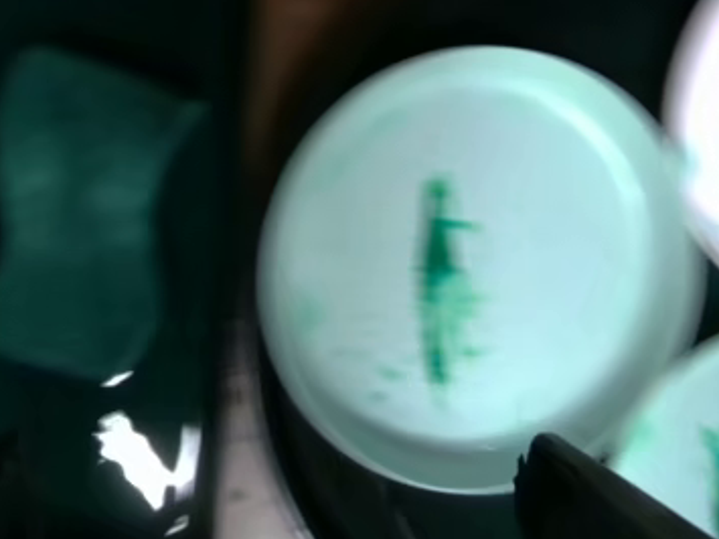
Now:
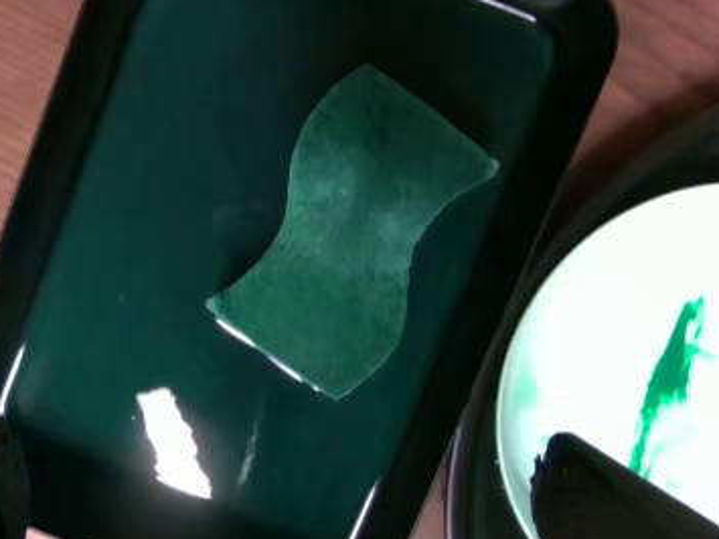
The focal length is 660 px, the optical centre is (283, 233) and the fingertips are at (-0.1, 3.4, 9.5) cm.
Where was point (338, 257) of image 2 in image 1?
[67, 244]
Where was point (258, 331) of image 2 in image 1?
[11, 340]
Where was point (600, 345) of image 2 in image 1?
[360, 247]
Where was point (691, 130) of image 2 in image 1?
[377, 18]
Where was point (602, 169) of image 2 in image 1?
[311, 77]
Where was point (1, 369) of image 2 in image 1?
out of view
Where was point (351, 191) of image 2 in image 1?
[55, 177]
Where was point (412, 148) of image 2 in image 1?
[101, 115]
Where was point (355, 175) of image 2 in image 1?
[53, 159]
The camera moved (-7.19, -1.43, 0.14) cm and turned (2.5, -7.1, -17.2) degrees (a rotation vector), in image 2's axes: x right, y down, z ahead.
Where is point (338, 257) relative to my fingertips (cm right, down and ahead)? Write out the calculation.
Same point in image 1: (67, 244)
Lens distortion: small
Corrected for the turn = (67, 244) rotated by (-2.5, 7.1, 17.2) degrees = (155, 221)
Shift in x = 155 - 338 = -183 px
Pixels from centre = 155 - 283 = -128 px
Depth = (focal length * move right - pixels from centre * move ahead) / shift = (660 * (-7.19) - (-128) * 0.14) / (-183) = (-4745.4 - (-17.92)) / (-183) = -4727.48 / (-183) = 25.8 cm
Right of the camera = (x - centre x) * depth / focal length = (338 - 283) * 25.8 / 660 = 2.1 cm
Down from the camera = (y - centre y) * depth / focal length = (257 - 233) * 25.8 / 660 = 0.9 cm
From the fingertips = (right, down, depth) - fingertips = (2.1, 0.9, 25.8) - (-0.1, 3.4, 9.5) = (2.2, -2.5, 16.3) cm
Between the fingers? no
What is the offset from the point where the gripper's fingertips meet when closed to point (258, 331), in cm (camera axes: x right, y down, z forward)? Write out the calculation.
Same point in image 1: (11, 340)
Lens distortion: small
Corrected for the turn = (11, 340) rotated by (-2.5, 7.1, 17.2) degrees = (78, 294)
Shift in x = 78 - 258 = -180 px
Pixels from centre = 78 - 283 = -205 px
Depth = (focal length * move right - pixels from centre * move ahead) / shift = (660 * (-7.19) - (-205) * 0.14) / (-180) = (-4745.4 - (-28.7)) / (-180) = -4716.7 / (-180) = 26.2 cm
Right of the camera = (x - centre x) * depth / focal length = (258 - 283) * 26.2 / 660 = -1.0 cm
Down from the camera = (y - centre y) * depth / focal length = (331 - 233) * 26.2 / 660 = 3.9 cm
From the fingertips = (right, down, depth) - fingertips = (-1.0, 3.9, 26.2) - (-0.1, 3.4, 9.5) = (-0.9, 0.5, 16.7) cm
Between the fingers? no
